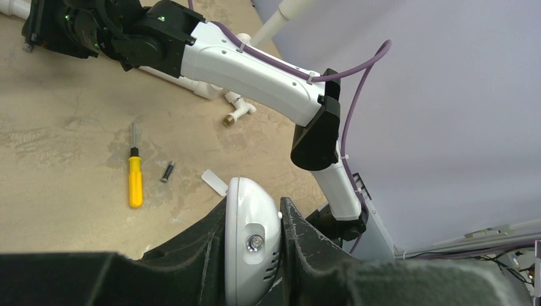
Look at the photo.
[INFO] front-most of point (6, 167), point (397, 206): point (6, 167)
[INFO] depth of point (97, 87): 18.2 inches
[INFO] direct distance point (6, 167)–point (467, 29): 35.7 inches
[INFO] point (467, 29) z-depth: 25.2 inches
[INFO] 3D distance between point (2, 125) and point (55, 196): 4.5 inches
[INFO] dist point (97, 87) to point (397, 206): 33.2 inches
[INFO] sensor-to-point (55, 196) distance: 14.4 inches
